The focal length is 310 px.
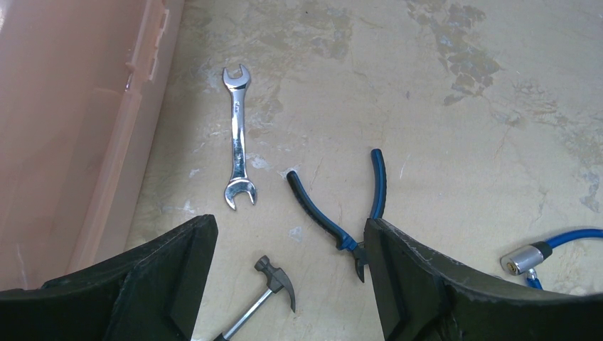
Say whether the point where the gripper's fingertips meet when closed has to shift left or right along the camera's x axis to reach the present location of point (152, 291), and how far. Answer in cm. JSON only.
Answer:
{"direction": "left", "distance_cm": 3.6}

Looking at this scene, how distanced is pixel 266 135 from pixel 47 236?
22.5 cm

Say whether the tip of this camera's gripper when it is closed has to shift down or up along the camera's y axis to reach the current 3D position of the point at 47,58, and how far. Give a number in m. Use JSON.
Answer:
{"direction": "up", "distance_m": 0.086}

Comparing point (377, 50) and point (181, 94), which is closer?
point (181, 94)

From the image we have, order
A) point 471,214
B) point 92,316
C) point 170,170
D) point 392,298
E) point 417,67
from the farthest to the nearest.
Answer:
1. point 417,67
2. point 471,214
3. point 170,170
4. point 392,298
5. point 92,316

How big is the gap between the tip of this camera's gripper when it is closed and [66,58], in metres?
0.161

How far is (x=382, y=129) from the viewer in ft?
1.277

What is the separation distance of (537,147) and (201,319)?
19.09 inches

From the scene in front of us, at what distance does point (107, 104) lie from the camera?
217 millimetres

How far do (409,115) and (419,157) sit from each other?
5.7 cm

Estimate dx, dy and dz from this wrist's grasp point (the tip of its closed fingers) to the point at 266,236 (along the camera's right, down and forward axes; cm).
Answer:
(-3.6, 4.7, 19.2)

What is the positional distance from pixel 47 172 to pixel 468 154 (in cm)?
43.2

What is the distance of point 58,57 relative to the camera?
16.9 centimetres

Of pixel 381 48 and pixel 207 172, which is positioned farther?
pixel 381 48

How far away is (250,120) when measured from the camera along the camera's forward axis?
1.188 ft

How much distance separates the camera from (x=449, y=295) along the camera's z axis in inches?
2.68

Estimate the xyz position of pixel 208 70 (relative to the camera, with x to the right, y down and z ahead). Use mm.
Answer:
(-117, -123, 365)

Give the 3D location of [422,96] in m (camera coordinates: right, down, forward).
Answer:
(0.155, -0.102, 0.409)

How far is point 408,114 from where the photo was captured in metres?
0.400

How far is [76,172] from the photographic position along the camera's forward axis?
0.198 m

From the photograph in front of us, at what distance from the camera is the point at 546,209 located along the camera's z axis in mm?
409

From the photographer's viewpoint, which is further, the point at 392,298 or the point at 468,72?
the point at 468,72

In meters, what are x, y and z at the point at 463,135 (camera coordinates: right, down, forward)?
(0.212, -0.051, 0.408)

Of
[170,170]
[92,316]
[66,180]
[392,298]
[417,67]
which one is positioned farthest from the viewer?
[417,67]

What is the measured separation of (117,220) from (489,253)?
0.416 meters

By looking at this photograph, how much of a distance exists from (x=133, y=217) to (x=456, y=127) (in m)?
0.408

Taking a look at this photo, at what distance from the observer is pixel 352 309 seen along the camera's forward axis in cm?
34.2
